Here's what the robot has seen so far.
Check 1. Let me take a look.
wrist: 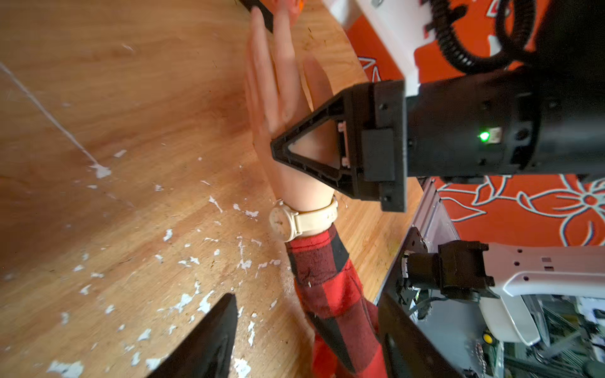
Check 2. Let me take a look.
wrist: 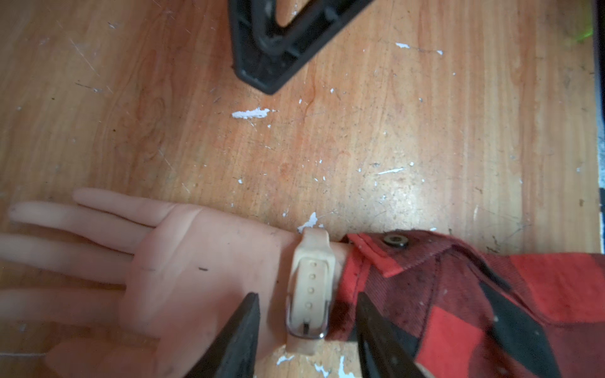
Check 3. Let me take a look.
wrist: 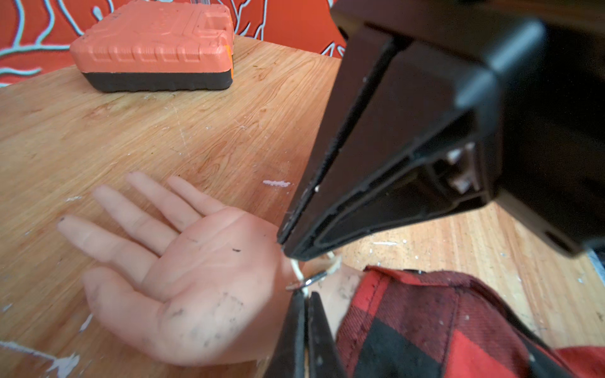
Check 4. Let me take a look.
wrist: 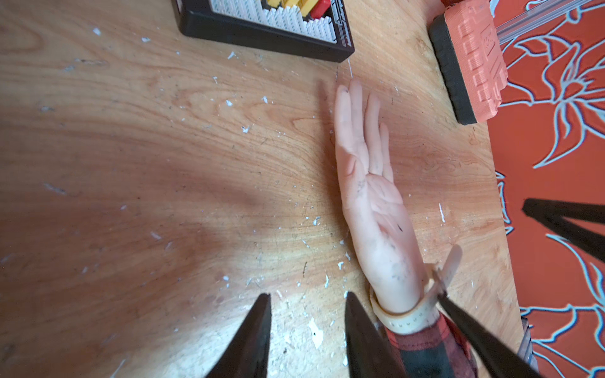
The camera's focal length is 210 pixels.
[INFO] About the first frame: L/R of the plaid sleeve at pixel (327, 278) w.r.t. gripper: Right
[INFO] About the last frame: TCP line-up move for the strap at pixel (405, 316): 7.7cm to the right, 7.3cm down
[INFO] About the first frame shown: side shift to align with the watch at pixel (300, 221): 0.5cm to the left
